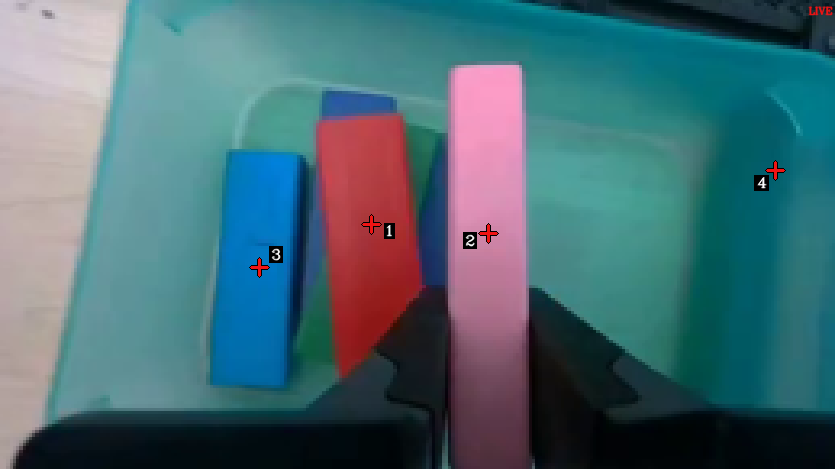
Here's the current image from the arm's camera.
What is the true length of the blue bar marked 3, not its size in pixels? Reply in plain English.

Somewhere around 7.5 cm.

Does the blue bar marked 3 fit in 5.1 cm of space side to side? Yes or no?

Yes

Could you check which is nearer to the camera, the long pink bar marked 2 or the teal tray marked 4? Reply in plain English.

The long pink bar, I think.

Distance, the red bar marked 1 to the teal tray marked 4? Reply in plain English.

I get 12.6 cm.

